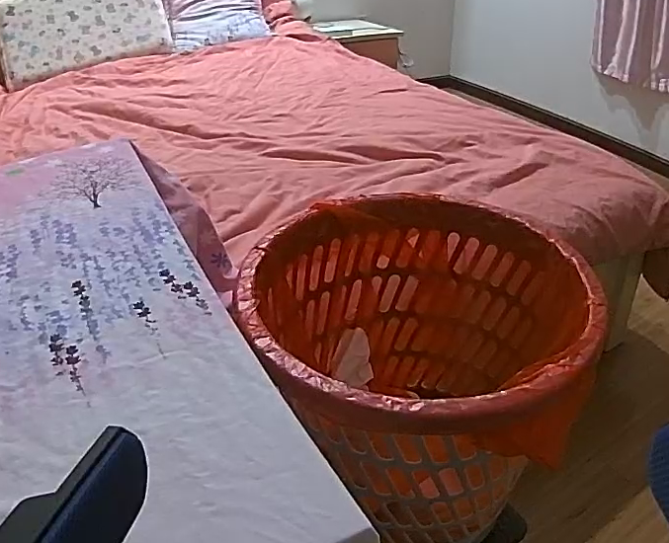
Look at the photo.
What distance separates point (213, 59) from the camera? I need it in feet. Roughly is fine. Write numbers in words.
Seven feet
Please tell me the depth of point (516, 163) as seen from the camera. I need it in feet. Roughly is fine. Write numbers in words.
Four feet
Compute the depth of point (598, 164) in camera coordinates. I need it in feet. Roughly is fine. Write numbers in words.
Four feet
